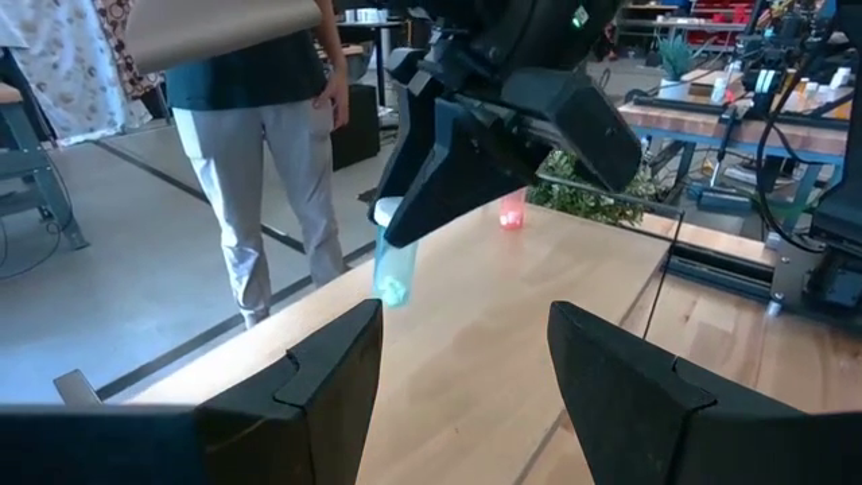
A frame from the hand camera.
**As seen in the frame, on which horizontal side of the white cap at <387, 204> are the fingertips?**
right

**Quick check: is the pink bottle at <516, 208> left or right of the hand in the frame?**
right

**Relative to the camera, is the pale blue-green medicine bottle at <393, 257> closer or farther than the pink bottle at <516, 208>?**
closer

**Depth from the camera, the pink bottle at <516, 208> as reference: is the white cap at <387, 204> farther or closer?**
closer

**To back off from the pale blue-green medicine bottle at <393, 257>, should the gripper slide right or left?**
right

